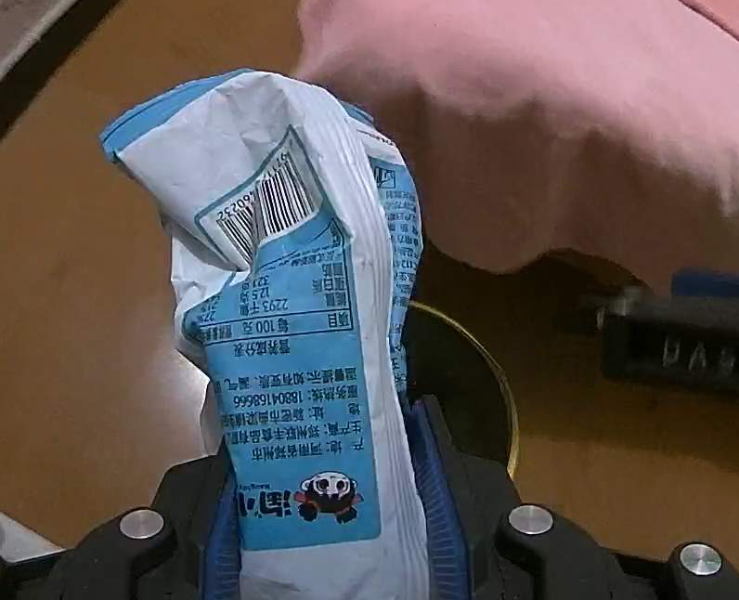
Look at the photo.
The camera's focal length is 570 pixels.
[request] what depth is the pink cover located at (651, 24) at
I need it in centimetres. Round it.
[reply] ~53 centimetres
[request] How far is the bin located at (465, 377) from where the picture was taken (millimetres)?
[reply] ~547 millimetres
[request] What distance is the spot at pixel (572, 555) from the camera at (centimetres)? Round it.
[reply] ~7 centimetres
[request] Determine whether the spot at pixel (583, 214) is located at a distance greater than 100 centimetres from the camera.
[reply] no
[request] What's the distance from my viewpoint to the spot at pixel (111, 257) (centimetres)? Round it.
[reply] ~76 centimetres
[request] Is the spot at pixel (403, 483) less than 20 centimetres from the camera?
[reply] yes
